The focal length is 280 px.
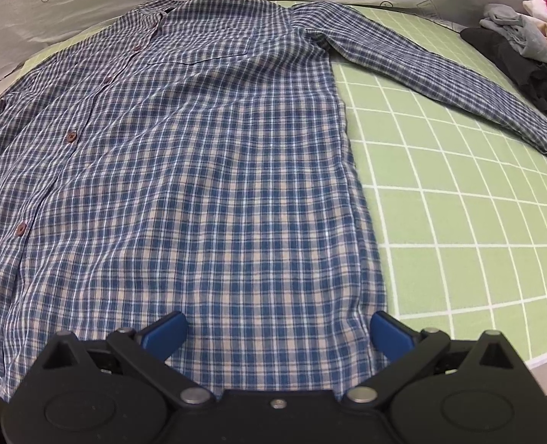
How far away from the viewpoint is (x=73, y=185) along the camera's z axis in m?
0.188

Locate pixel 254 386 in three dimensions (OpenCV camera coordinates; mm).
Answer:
(-10, 82, 126)

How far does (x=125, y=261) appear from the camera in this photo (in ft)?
0.526

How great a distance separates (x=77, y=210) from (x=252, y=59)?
211 millimetres

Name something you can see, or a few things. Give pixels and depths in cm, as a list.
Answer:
- blue plaid button shirt [206, 162]: 20.0 cm
- green grid mat [465, 208]: 19.2 cm

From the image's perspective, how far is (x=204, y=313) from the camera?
15.0cm

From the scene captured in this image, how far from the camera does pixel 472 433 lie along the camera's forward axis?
34 millimetres

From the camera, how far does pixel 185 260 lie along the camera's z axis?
165 mm

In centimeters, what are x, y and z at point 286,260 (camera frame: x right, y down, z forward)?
(0.7, 2.2, 16.5)

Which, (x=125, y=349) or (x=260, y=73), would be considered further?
(x=260, y=73)

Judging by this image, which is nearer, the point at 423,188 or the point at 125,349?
the point at 125,349

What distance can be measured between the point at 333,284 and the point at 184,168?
12.7 centimetres

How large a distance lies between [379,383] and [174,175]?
0.179m

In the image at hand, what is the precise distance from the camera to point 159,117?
0.225 metres

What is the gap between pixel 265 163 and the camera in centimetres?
20.5

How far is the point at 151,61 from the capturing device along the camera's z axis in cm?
26.7

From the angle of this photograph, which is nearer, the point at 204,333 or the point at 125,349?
the point at 125,349

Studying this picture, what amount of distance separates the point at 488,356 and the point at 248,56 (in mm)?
315
